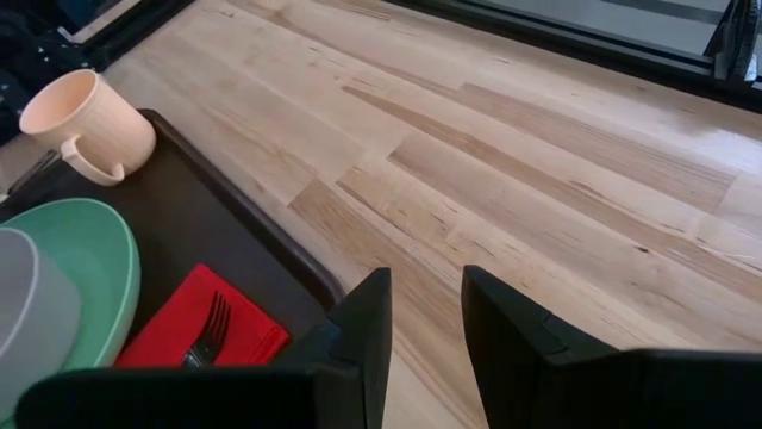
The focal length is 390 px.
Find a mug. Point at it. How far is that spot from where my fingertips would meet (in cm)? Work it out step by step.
Where the fingertips would meet: pixel (425, 280), depth ≈ 10.9 cm
Mug: pixel (80, 119), depth ≈ 36.0 cm
Forward = object depth - fingertip depth = 36.0 - 10.9 = 25.1 cm
Right of the fingertips ≈ -30.1 cm
Down from the fingertips ≈ -10.8 cm
Distance = √(forward² + right² + down²) = √(25.1² + (-30.1)² + (-10.8)²) = 40.7 cm
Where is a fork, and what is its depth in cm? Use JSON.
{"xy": [203, 353], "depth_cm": 29.0}
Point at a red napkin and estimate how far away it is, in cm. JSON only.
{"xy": [257, 337], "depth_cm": 28.3}
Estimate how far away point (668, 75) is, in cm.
30.9
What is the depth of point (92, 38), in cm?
61.6
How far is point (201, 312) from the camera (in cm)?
30.8
